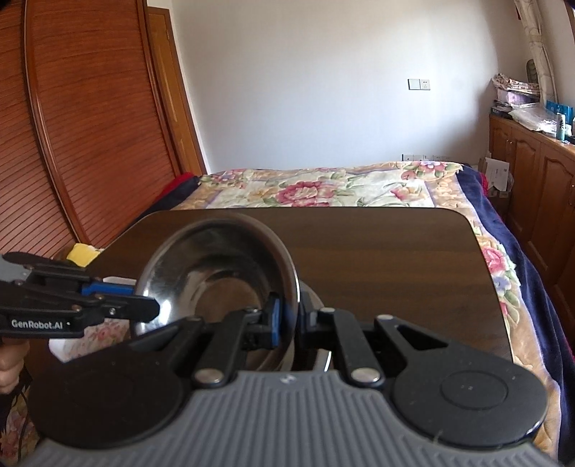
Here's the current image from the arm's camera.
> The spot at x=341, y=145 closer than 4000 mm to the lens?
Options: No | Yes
Yes
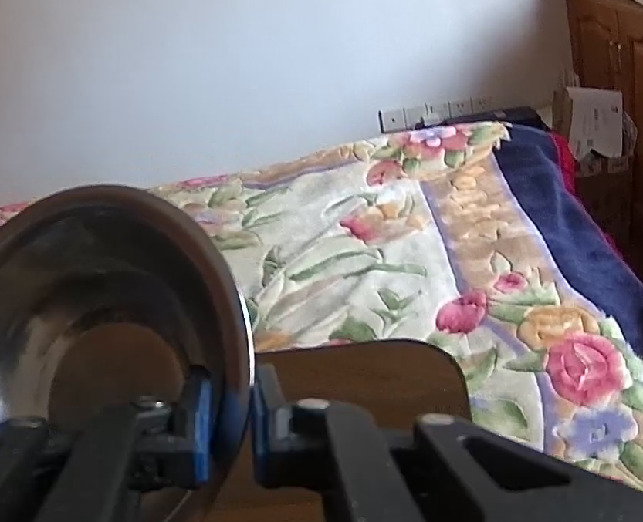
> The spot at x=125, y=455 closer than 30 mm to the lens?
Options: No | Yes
No
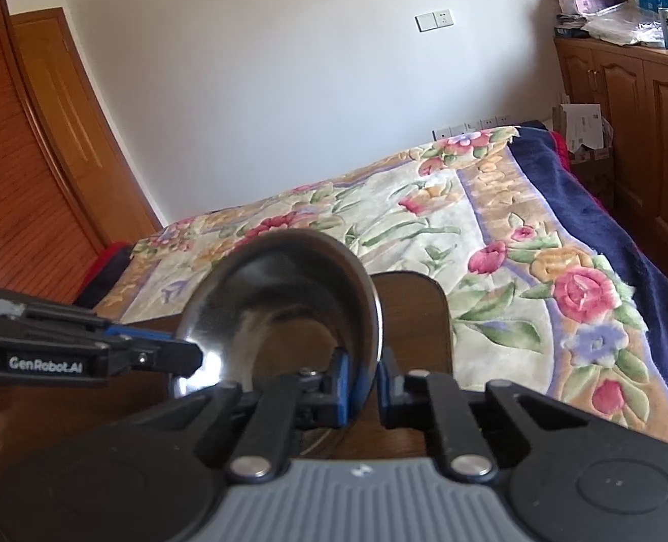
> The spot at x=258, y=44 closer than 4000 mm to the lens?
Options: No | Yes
Yes
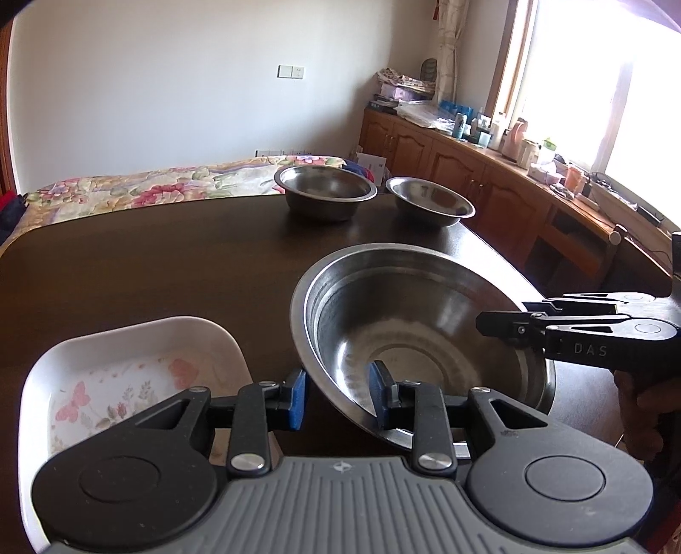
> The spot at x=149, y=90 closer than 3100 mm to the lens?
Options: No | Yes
Yes
